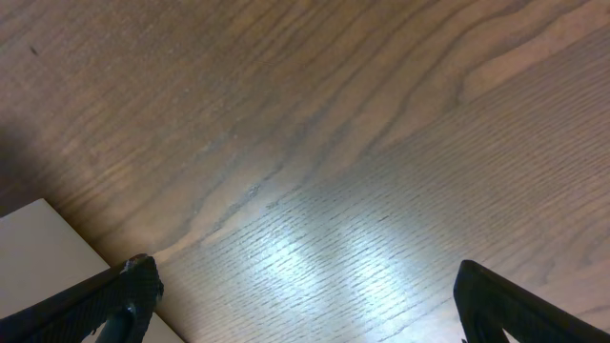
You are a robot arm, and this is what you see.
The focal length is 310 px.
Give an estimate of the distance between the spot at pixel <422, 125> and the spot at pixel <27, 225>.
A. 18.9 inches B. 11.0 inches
B
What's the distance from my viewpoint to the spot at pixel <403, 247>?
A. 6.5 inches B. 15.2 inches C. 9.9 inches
C
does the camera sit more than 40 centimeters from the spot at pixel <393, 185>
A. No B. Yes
A
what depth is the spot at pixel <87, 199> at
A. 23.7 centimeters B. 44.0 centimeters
A
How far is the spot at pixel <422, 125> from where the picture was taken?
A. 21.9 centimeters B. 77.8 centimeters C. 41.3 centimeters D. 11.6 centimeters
A
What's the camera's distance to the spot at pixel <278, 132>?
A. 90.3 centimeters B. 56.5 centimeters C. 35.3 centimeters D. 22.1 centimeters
D
